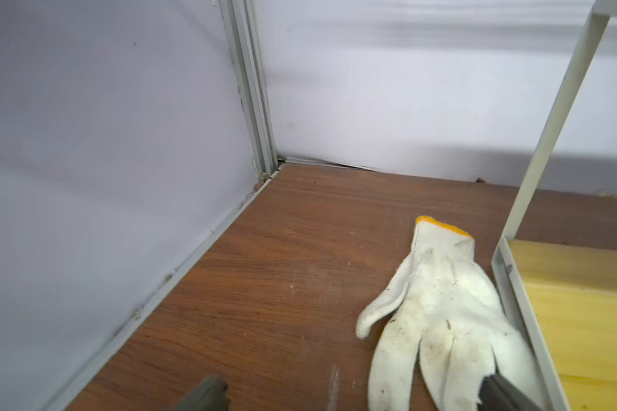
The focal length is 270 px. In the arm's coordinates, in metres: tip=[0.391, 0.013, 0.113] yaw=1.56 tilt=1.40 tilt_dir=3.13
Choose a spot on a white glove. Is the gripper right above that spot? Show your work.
White glove: at (435, 324)
Going straight down, the gripper lands: below the picture
Error right in the picture ≈ 0.068 m
Error up in the picture ≈ 0.085 m
Picture right, in the arm's axes = (cos(yaw), sin(yaw)) = (cos(1.56), sin(1.56)) = (0.011, 1.000)
Picture up, in the arm's axes = (-sin(yaw), cos(yaw)) = (-1.000, 0.011)
Move = error right × picture right + error up × picture up = 0.068 × (0.011, 1.000) + 0.085 × (-1.000, 0.011) = (-0.084, 0.069) m
Target = tip + move = (0.391, 0.013) + (-0.084, 0.069) = (0.307, 0.082) m
Distance to move = √((-0.084)² + 0.069²) = 0.109 m
Lined up (within 0.02 m)? 0.109 ≥ 0.02, so no
